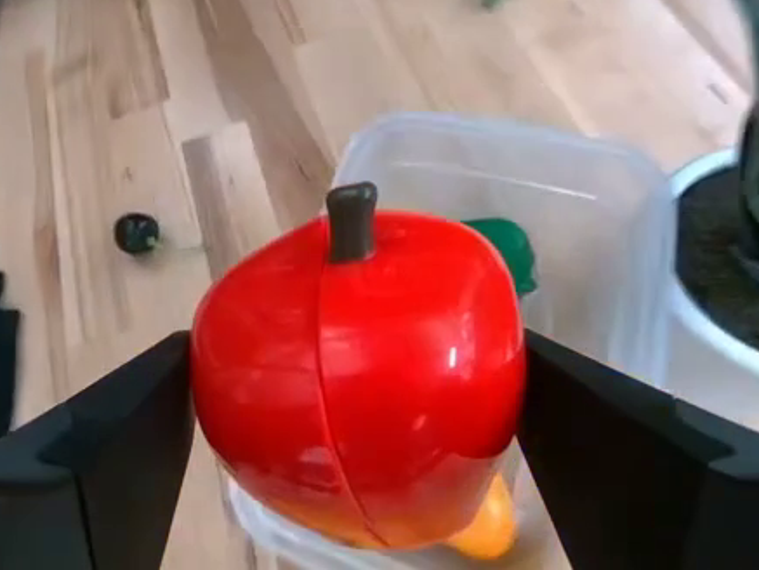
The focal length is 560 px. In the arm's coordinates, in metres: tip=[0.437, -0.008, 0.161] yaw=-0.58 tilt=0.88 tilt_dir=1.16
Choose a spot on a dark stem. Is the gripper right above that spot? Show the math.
Dark stem: at (353, 198)
Spot straight below the gripper: (359, 354)
Gap right in the picture ≈ 0.004 m
Gap up in the picture ≈ 0.012 m
Picture right, in the arm's axes = (cos(yaw), sin(yaw)) = (cos(-0.58), sin(-0.58)) = (0.836, -0.548)
Picture up, in the arm's axes = (-sin(yaw), cos(yaw)) = (0.548, 0.836)
Move = gap right * picture right + gap up * picture up = 0.004 * (0.836, -0.548) + 0.012 * (0.548, 0.836) = (0.010, 0.008) m
Goal = tip + move = (0.437, -0.008) + (0.010, 0.008) = (0.447, 0.000) m
Length of the move = sqrt(0.010^2 + 0.008^2) = 0.013 m
Lined up (within 0.02 m)? 0.013 < 0.02, so yes
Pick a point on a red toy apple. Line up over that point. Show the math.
Red toy apple: at (360, 350)
Spot straight below the gripper: (359, 354)
Gap right in the picture ≈ 0.003 m
Gap up in the picture ≈ -0.010 m
Picture right, in the arm's axes = (cos(yaw), sin(yaw)) = (cos(-0.58), sin(-0.58)) = (0.836, -0.548)
Picture up, in the arm's axes = (-sin(yaw), cos(yaw)) = (0.548, 0.836)
Move = gap right * picture right + gap up * picture up = 0.003 * (0.836, -0.548) + (-0.010) * (0.548, 0.836) = (-0.003, -0.010) m
Goal = tip + move = (0.437, -0.008) + (-0.003, -0.010) = (0.434, -0.018) m
Length of the move = sqrt((-0.003)^2 + (-0.010)^2) = 0.010 m
Lined up before the move (within 0.02 m)? 0.010 < 0.02, so yes
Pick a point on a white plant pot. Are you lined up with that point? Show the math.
White plant pot: at (739, 381)
Spot straight below the gripper: (359, 354)
Gap right in the picture ≈ 0.121 m
Gap up in the picture ≈ 0.020 m (measured parallel to the ground, though from here the point appears below the landing spot)
Picture right, in the arm's axes = (cos(yaw), sin(yaw)) = (cos(-0.58), sin(-0.58)) = (0.836, -0.548)
Picture up, in the arm's axes = (-sin(yaw), cos(yaw)) = (0.548, 0.836)
Move = gap right * picture right + gap up * picture up = 0.121 * (0.836, -0.548) + 0.020 * (0.548, 0.836) = (0.112, -0.050) m
Goal = tip + move = (0.437, -0.008) + (0.112, -0.050) = (0.549, -0.058) m
Length of the move = sqrt(0.112^2 + (-0.050)^2) = 0.123 m
Lined up (within 0.02 m)? 0.123 >= 0.02, so no
